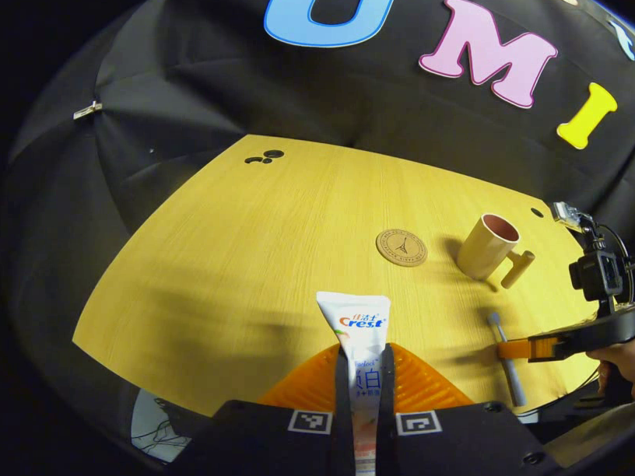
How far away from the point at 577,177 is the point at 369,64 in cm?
82.8

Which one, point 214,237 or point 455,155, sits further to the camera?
point 455,155

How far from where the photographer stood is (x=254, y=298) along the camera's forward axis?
0.294 m

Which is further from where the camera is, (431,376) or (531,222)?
(531,222)

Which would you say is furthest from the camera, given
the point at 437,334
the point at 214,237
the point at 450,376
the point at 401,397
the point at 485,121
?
the point at 485,121

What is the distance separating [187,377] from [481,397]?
0.336 metres

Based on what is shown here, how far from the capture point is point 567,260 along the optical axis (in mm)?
403

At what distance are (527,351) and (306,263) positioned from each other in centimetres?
31.3

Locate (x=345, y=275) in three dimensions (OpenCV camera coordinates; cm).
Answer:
(3.8, 5.9, 33.6)

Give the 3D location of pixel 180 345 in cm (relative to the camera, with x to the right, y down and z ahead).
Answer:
(-16.4, 13.5, 23.1)

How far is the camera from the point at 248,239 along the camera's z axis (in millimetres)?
372

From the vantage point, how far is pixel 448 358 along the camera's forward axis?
0.239 meters

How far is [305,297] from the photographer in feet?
0.992

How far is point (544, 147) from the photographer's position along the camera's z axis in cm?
47.4

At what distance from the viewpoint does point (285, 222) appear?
413 millimetres

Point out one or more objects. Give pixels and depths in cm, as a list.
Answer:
- white toothpaste tube [358, 325]: 12.9 cm
- grey-blue toothbrush [510, 368]: 20.8 cm
- black cloth wall [370, 100]: 54.1 cm
- cup [486, 245]: 30.9 cm
- yellow wooden desktop [245, 239]: 37.1 cm

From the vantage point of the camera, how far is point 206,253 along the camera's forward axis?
1.118ft

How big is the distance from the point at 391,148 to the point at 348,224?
37.6 centimetres
